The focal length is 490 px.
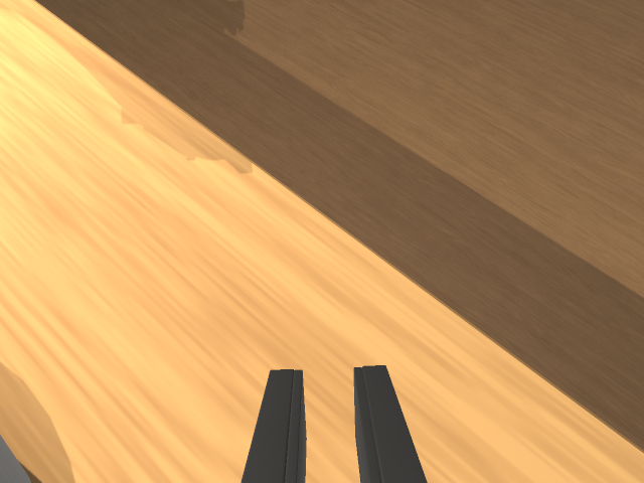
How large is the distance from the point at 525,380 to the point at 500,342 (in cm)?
66.8

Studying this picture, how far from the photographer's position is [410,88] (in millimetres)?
1124

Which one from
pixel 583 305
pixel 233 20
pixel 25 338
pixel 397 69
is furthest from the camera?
pixel 233 20

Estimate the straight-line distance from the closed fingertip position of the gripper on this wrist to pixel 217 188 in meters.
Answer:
0.186

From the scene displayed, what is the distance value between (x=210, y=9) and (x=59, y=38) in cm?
105.5

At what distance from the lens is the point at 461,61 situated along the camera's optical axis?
1157 mm

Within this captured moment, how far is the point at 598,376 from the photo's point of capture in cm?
80.9

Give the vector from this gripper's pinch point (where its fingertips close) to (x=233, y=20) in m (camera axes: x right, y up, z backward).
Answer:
(-0.226, 0.599, -1.145)

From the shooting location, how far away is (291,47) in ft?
3.934

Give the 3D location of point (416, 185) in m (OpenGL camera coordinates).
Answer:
(0.191, 0.113, -0.998)

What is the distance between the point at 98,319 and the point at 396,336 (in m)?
0.144

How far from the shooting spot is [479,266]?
2.983 feet

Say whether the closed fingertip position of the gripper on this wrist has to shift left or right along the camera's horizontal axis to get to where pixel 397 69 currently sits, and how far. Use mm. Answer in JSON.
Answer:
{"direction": "right", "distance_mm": 177}

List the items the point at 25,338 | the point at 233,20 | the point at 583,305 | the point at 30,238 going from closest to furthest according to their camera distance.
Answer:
the point at 25,338
the point at 30,238
the point at 583,305
the point at 233,20

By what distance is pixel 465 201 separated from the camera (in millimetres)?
976

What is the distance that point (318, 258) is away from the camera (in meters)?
0.250

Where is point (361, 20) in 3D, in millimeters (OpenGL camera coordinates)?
(100, 556, -1237)

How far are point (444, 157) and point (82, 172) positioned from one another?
2.807 ft

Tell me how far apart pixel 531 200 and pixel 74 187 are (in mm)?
891

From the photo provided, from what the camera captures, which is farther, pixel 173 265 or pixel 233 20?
pixel 233 20

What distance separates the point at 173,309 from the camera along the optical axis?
0.787 feet

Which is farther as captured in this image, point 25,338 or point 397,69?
point 397,69

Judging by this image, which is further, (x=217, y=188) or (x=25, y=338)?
(x=217, y=188)

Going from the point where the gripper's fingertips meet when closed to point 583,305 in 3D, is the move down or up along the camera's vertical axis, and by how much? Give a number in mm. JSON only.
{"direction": "down", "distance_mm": 77}

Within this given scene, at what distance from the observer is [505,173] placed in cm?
100.4

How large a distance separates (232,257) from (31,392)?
109mm

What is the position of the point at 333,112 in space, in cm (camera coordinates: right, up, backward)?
(2.6, 28.9, -109.7)
